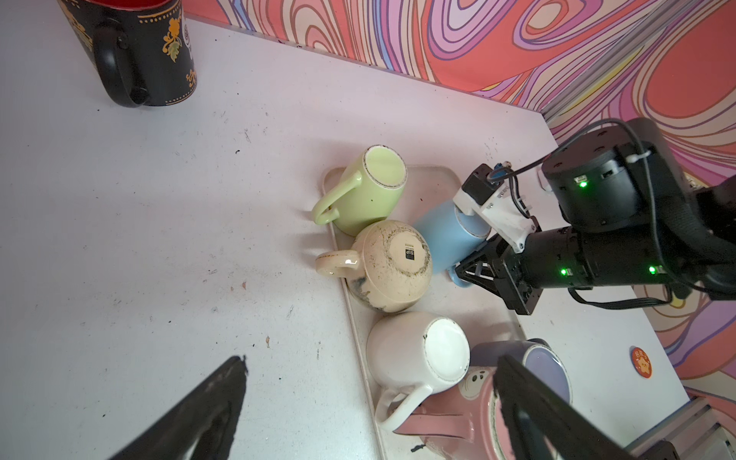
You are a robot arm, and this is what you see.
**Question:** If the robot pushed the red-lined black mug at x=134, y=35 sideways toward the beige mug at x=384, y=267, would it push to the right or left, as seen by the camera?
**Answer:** right

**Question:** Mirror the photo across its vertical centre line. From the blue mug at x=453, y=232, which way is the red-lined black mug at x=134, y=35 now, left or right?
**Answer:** right

